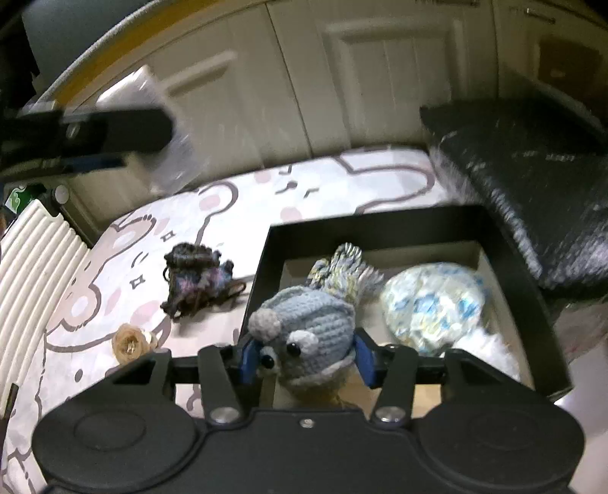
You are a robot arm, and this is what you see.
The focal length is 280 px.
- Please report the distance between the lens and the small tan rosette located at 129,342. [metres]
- 0.240 m
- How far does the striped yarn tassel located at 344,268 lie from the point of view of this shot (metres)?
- 0.239 m
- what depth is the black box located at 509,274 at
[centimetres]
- 17.9 cm
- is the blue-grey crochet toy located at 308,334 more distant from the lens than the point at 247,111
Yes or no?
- no
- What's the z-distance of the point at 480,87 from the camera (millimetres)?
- 338 mm
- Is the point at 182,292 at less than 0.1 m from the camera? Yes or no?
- no
